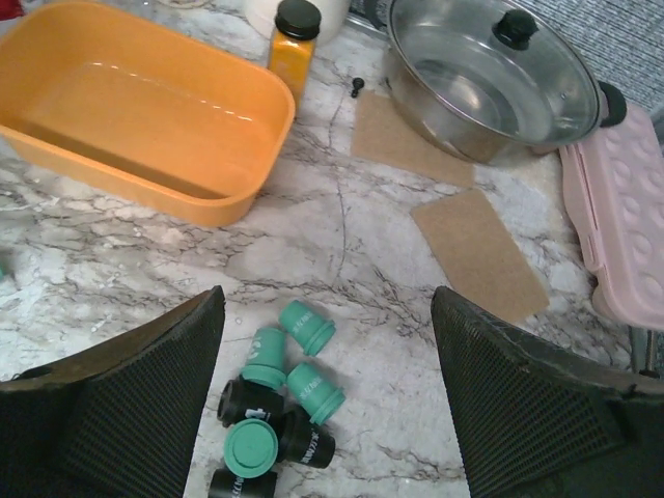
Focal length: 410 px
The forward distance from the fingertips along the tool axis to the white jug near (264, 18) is 429 millimeters.
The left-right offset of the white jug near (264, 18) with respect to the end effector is 77 millimeters to the left.
